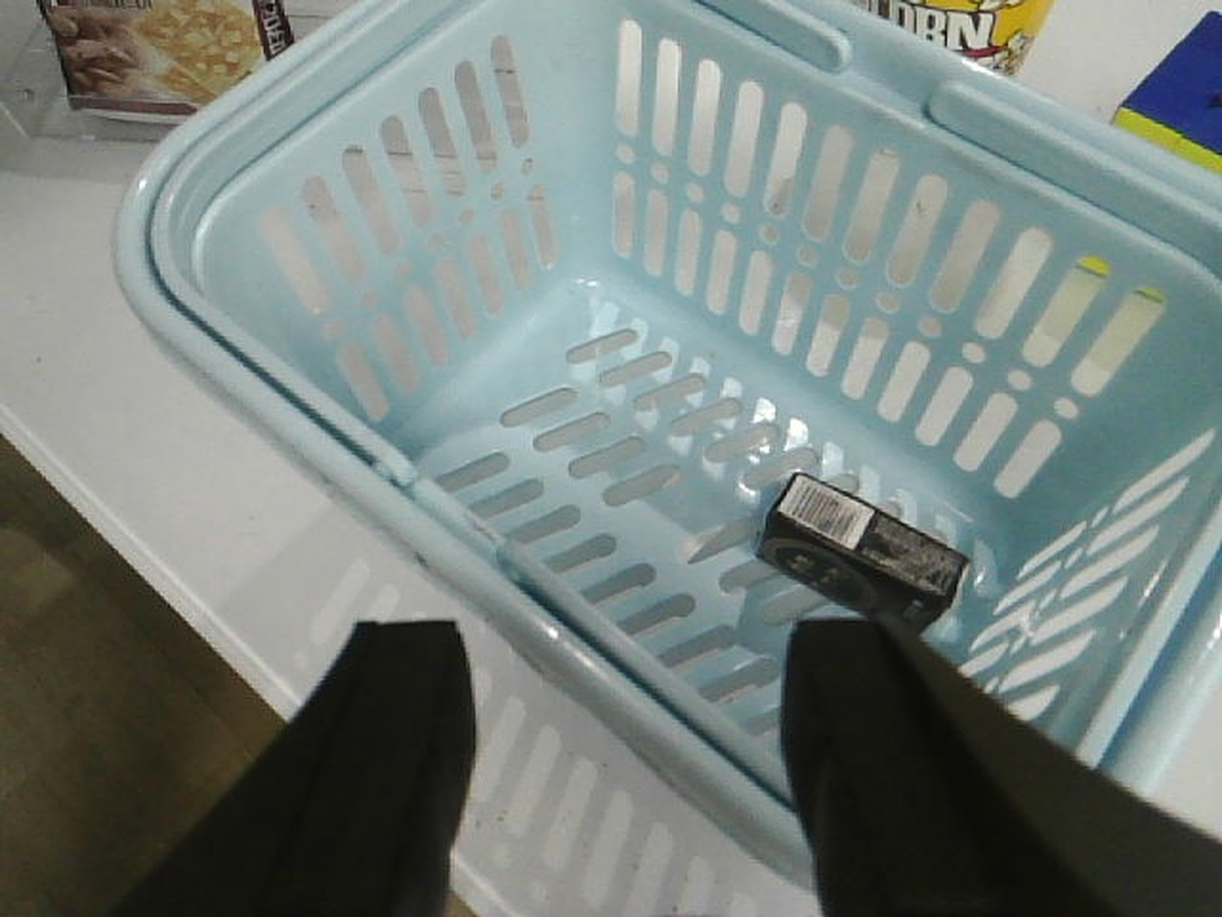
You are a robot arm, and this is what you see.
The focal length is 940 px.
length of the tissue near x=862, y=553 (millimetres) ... 73
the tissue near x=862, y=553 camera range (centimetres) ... 35
